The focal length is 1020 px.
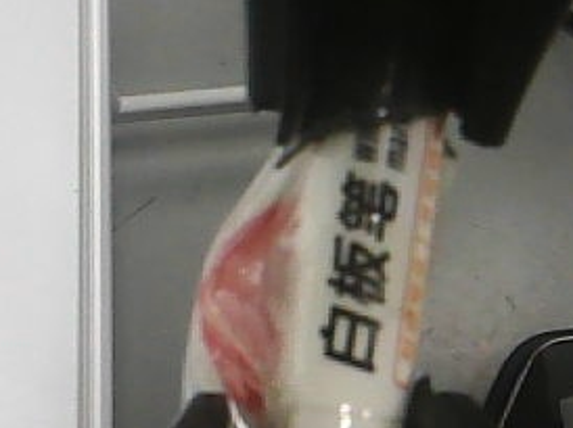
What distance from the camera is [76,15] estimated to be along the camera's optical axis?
49.4 centimetres

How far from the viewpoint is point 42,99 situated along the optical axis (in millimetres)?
462

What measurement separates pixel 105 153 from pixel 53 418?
0.126 meters

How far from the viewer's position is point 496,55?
114mm

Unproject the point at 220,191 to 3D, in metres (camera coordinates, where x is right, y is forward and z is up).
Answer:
(-0.078, 1.223, 0.027)

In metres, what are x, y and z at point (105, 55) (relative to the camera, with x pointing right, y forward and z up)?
(-0.085, 0.492, 0.075)

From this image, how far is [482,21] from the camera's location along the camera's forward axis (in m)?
0.112

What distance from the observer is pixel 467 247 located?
121.2cm

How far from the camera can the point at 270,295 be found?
128 millimetres

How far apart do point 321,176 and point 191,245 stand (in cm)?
108.4

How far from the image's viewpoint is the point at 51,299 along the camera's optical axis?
1.429 ft

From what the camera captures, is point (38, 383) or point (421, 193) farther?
point (38, 383)

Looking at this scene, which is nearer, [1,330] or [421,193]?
[421,193]

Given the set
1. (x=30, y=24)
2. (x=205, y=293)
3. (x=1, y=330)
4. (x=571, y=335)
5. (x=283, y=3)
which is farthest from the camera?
(x=571, y=335)

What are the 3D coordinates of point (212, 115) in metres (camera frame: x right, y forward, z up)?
(-0.090, 1.252, 0.119)

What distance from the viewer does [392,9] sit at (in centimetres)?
11.2

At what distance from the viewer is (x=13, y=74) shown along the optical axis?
17.80 inches

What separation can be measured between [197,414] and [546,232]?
1133 mm

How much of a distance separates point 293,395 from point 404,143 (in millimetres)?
33

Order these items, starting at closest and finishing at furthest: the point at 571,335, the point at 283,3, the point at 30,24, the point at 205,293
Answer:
the point at 283,3 → the point at 205,293 → the point at 30,24 → the point at 571,335

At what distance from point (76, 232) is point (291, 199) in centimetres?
34.3

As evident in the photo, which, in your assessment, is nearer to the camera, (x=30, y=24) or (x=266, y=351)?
(x=266, y=351)

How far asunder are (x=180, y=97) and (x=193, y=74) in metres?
0.087
